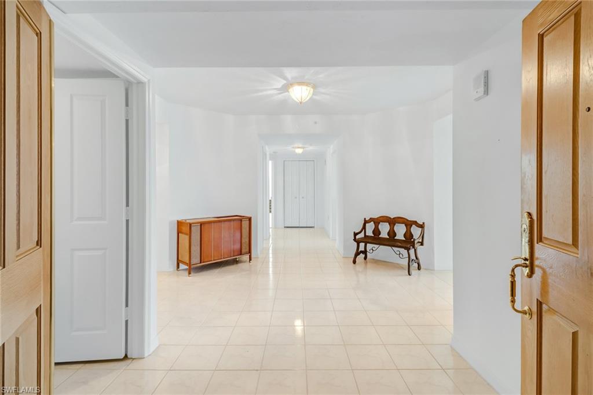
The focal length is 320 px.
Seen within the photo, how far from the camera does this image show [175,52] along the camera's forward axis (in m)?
2.28

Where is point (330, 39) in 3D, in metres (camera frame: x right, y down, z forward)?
(0.22, -1.00, 2.05)

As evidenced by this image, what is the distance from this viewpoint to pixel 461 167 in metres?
2.41

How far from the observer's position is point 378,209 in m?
5.73

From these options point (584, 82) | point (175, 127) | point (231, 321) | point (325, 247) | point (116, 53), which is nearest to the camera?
point (584, 82)

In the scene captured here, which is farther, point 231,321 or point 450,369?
point 231,321

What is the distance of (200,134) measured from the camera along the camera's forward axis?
17.8 feet

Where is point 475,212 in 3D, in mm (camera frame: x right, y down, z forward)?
(1234, 102, 2223)

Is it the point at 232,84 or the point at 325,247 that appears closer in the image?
the point at 232,84

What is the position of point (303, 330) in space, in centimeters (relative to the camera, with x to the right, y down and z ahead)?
(6, 119, 289)

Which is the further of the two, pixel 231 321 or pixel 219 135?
pixel 219 135

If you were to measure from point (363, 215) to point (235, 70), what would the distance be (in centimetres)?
343

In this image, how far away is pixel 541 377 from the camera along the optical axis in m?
1.19

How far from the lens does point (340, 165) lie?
6.13m

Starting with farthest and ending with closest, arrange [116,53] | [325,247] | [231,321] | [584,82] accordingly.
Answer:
[325,247]
[231,321]
[116,53]
[584,82]

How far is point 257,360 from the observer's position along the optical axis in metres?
2.39

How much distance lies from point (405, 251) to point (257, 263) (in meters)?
2.49

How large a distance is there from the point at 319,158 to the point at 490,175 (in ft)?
27.9

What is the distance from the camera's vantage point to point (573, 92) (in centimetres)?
100

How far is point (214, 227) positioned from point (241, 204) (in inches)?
39.4

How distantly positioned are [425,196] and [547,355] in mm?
4211

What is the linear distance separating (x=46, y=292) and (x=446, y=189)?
5076 mm

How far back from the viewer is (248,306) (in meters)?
3.50
